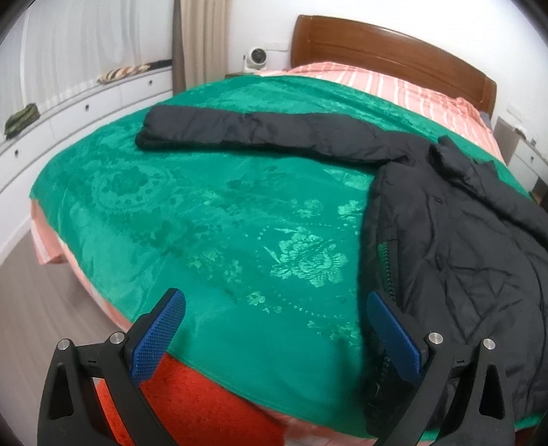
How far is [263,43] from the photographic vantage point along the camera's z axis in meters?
1.612

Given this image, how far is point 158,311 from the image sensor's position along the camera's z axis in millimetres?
83

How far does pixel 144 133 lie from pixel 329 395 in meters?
0.394

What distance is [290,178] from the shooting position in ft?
0.838

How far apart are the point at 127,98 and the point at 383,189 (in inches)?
74.42

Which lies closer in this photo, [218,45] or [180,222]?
[180,222]

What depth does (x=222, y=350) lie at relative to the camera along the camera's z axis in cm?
11.7

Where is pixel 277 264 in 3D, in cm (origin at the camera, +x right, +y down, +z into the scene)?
(0.3, 3.1, 16.7)

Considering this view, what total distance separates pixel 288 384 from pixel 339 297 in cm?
7.2

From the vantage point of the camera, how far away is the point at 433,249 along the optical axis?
155 millimetres

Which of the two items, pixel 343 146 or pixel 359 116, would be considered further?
pixel 359 116

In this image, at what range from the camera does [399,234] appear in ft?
0.542

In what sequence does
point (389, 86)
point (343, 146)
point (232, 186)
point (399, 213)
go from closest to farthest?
point (399, 213) < point (232, 186) < point (343, 146) < point (389, 86)

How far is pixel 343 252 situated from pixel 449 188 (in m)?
0.232

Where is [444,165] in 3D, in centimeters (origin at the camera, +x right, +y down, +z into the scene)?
(28.3, -9.8, 27.7)

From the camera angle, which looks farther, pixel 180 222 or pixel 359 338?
pixel 180 222

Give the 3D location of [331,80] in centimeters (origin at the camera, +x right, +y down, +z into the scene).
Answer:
(35.4, -88.6, 113.2)

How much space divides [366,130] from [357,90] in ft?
2.546

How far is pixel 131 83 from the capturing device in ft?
3.975

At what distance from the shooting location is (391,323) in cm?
7.8

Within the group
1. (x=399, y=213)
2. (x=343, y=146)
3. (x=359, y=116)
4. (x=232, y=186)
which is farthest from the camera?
(x=359, y=116)

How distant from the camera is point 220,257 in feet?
0.550

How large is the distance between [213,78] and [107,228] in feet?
7.258
